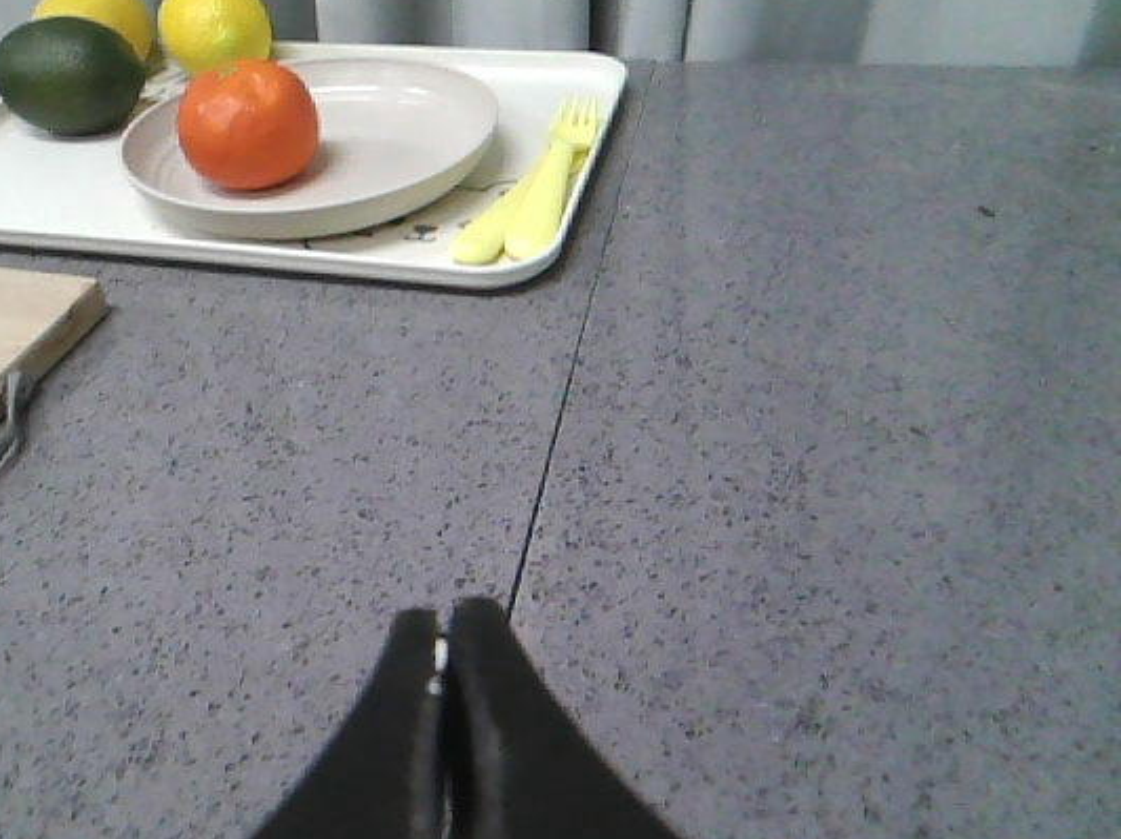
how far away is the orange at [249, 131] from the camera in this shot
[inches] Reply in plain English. Around 20.0 in.
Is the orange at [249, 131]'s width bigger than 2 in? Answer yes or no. yes
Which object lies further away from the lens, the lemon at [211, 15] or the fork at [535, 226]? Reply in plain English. That would be the lemon.
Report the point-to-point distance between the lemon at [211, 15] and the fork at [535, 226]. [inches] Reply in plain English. Close to 11.0 in.
